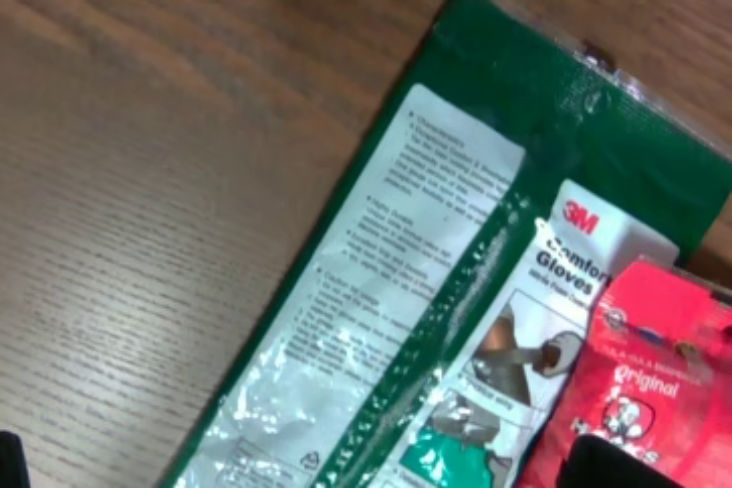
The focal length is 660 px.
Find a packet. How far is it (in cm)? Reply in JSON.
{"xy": [529, 178], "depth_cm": 25.1}
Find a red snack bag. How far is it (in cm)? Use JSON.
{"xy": [702, 386], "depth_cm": 24.9}
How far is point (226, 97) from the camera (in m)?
0.251
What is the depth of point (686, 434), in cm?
24.8
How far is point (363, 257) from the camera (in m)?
0.255
